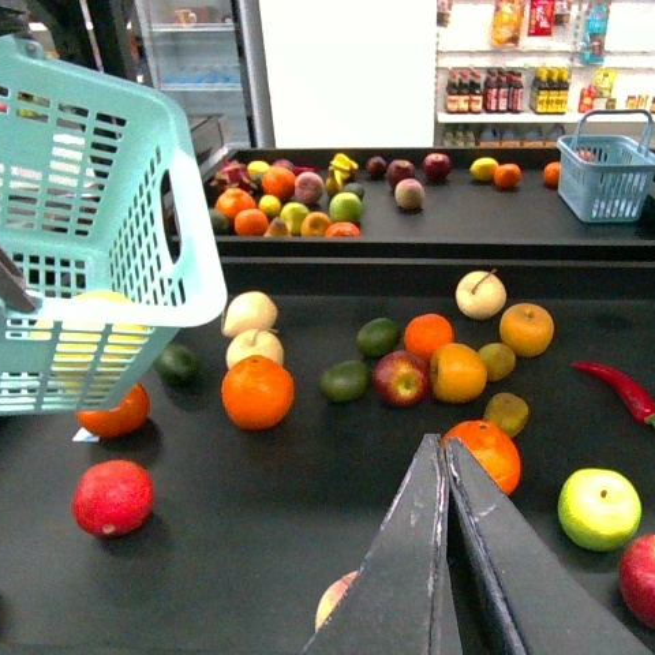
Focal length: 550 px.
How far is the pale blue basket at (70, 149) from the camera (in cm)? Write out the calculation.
True size ≈ 29.5 cm
Edges: (91, 71), (91, 407)
Size in the image = 407 − 71 = 336 px
Depth = focal length × true size ÷ size in the image = 550 × 29.5 ÷ 336 = 48.3 cm
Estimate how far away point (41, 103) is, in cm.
48.7
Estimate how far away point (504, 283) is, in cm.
100.3
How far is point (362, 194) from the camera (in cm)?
143.9
